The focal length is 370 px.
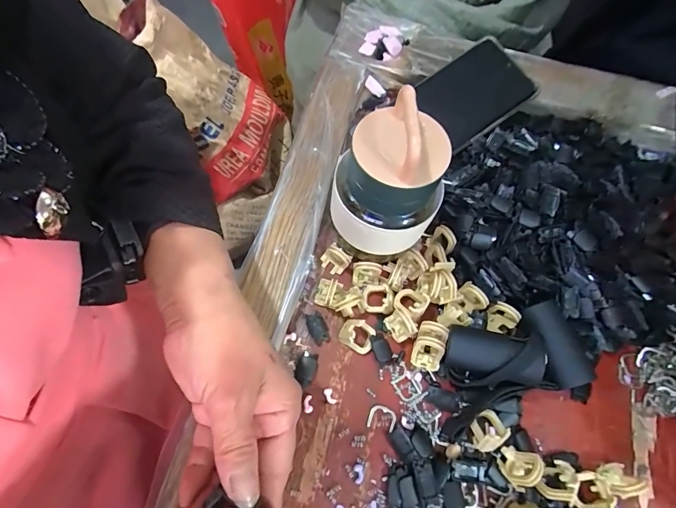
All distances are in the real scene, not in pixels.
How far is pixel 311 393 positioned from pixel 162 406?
13.8cm

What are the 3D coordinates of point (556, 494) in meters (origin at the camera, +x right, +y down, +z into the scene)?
(0.139, 0.153, 0.233)

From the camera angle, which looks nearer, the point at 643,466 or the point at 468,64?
the point at 643,466

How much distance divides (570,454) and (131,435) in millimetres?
322

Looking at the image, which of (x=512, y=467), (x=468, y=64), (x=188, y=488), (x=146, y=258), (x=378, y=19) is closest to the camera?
(x=188, y=488)

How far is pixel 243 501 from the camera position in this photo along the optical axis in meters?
0.173

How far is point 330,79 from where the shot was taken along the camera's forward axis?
14.32 inches

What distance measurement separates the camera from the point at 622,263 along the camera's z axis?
0.288 m

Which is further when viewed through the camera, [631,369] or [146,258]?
[631,369]

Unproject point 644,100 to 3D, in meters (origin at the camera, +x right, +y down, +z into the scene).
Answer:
(0.289, -0.144, 0.345)

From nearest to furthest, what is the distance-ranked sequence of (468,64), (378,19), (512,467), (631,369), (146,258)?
(146,258) < (512,467) < (631,369) < (468,64) < (378,19)

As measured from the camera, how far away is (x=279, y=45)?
82.3 cm

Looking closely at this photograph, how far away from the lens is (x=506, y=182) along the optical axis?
30.8 cm

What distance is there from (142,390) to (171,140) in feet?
0.629

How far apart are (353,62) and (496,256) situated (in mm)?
241

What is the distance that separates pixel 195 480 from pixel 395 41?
40.9 cm

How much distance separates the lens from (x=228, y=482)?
0.174 meters

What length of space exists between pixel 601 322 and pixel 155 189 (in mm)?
333

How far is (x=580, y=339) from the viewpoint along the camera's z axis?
11.07 inches

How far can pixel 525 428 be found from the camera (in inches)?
10.35

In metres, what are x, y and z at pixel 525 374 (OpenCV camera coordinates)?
(0.125, 0.080, 0.244)

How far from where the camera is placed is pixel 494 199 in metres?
0.302

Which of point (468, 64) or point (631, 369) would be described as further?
point (468, 64)
